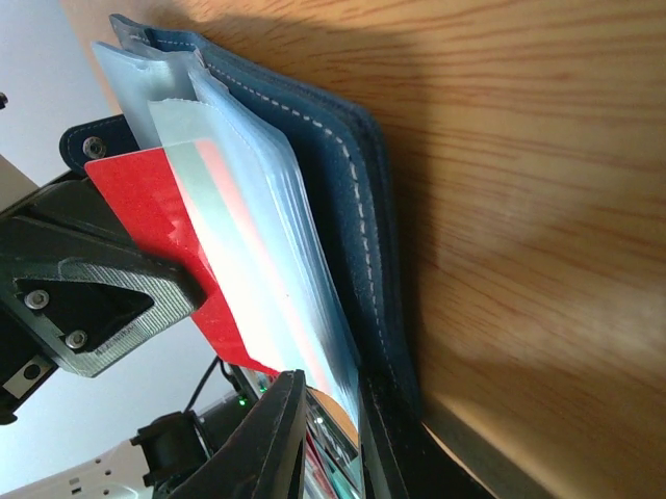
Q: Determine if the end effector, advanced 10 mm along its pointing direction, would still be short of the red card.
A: yep
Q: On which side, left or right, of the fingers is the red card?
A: left
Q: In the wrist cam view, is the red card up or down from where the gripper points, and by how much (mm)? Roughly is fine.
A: up by 40
